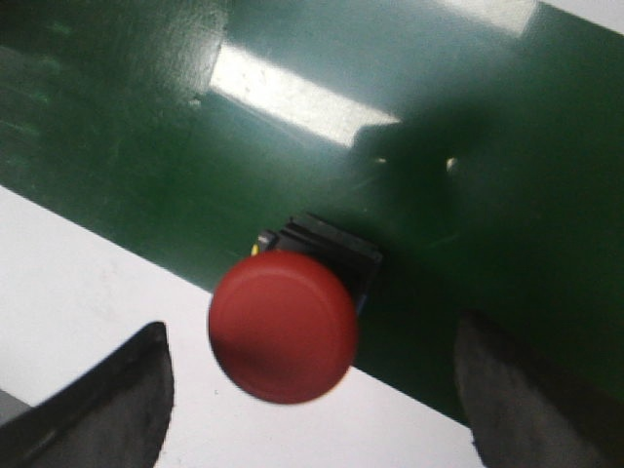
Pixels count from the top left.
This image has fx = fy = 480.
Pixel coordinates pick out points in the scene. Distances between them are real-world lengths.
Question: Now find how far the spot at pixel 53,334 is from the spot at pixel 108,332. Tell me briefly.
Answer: Best guess: 40 millimetres.

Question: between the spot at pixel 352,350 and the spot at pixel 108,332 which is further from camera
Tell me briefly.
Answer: The spot at pixel 108,332.

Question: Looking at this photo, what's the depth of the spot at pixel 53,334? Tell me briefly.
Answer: Estimated at 311 millimetres.

